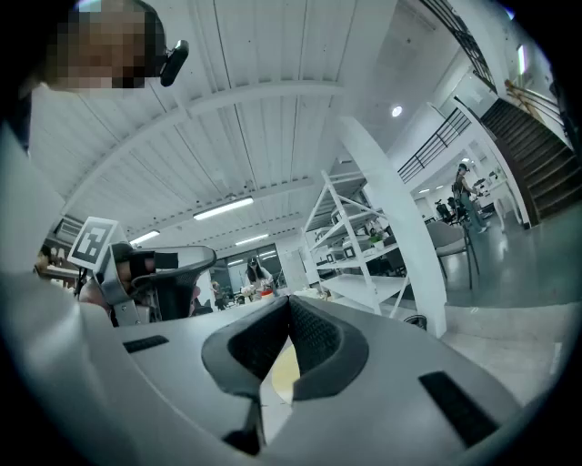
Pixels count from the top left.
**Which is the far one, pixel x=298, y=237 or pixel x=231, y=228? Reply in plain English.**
That would be pixel x=298, y=237.

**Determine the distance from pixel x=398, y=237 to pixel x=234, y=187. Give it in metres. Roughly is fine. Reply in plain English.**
It comes to 2.7 metres.

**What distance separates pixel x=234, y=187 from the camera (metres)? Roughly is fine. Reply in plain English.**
Looks like 2.5 metres.

